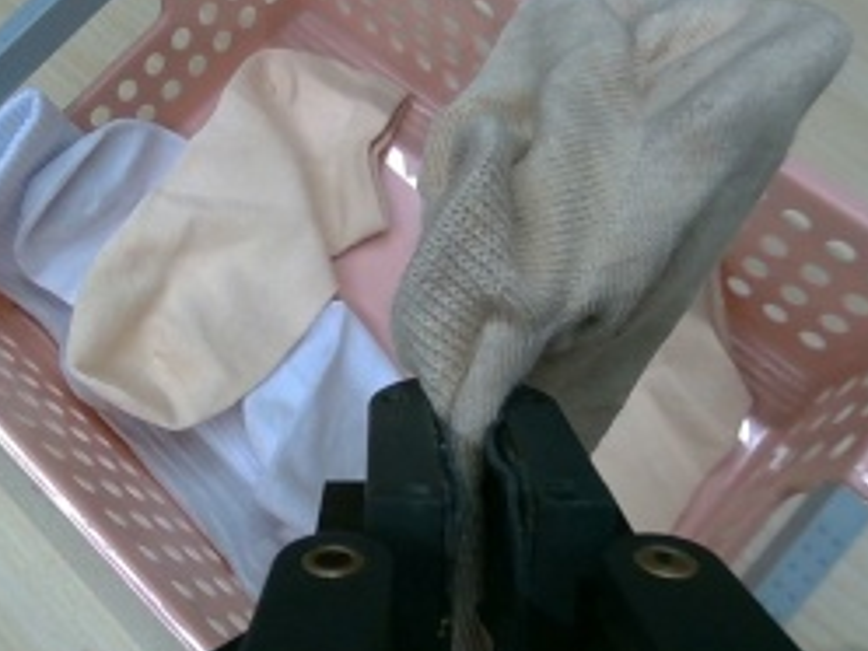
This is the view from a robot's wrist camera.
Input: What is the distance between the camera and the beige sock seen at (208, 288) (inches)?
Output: From the viewpoint of this photo, the beige sock seen at (208, 288) is 11.3 in away.
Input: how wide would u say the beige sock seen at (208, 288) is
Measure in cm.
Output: For the beige sock seen at (208, 288), the width is 7.6 cm.
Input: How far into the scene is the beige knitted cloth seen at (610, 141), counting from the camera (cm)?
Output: The camera is separated from the beige knitted cloth seen at (610, 141) by 9.1 cm.
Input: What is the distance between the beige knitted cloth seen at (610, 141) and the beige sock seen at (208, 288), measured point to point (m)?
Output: The estimated distance from the beige sock seen at (208, 288) to the beige knitted cloth seen at (610, 141) is 0.219 m.
